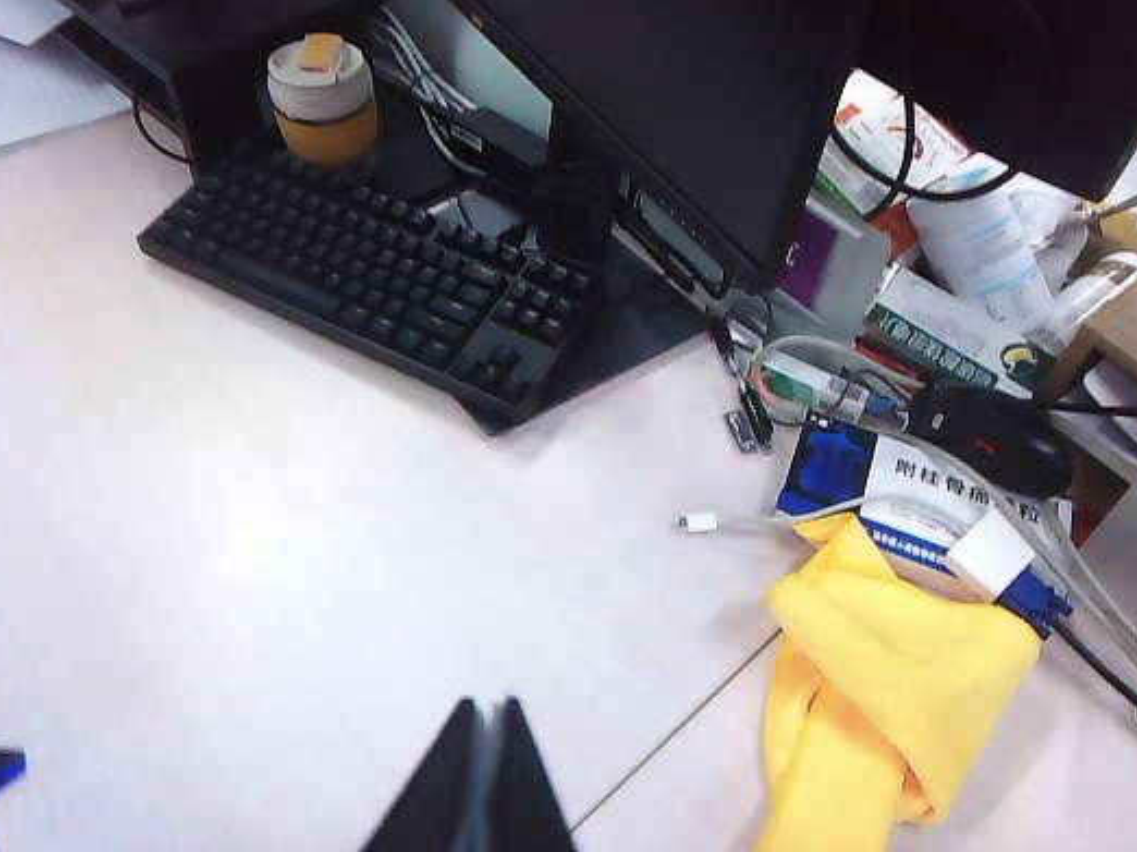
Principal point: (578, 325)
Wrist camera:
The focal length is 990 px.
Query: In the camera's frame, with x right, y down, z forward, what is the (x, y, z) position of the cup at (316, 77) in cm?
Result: (-21.2, -20.1, 80.5)
